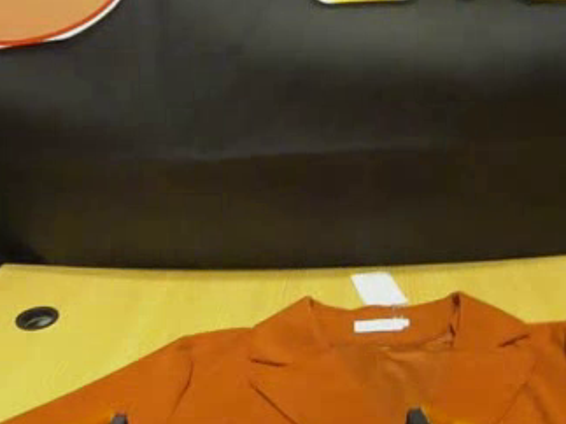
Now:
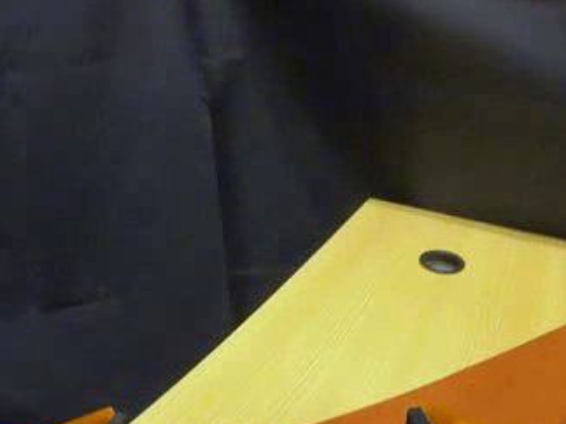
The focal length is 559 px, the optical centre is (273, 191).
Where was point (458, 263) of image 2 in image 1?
[53, 317]
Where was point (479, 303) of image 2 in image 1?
[55, 356]
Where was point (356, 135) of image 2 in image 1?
out of view
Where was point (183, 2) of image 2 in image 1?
out of view
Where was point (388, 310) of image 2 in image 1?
out of view
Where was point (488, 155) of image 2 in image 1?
[59, 206]
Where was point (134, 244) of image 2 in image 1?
out of view
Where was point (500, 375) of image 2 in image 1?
out of view
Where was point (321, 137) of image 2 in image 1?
out of view
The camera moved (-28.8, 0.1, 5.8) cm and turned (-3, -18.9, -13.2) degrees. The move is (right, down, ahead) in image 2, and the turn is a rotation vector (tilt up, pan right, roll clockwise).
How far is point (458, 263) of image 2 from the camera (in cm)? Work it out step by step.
In image 1: (53, 317)
Lens distortion: too large to triangulate
Depth ≈ 58.6 cm
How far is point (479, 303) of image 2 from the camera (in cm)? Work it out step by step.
In image 1: (55, 356)
Lens distortion: too large to triangulate
Depth ≈ 50.9 cm
